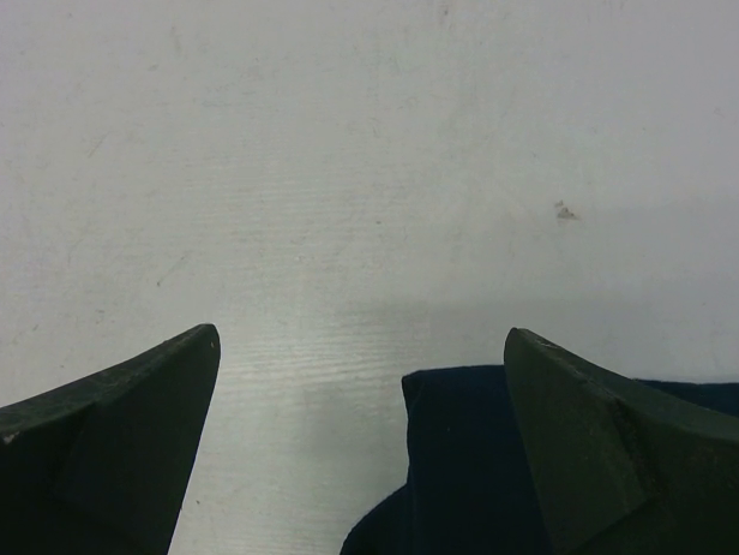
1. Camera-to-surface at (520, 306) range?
I'd estimate 8.4 inches.
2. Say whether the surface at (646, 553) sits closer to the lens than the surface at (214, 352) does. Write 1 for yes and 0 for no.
1
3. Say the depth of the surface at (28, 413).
The depth is 3.1 inches.
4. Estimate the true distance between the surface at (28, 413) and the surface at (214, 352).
roughly 2.7 inches
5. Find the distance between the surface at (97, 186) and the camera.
Looks like 10.5 inches.
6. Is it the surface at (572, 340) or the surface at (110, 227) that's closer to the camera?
That would be the surface at (572, 340).
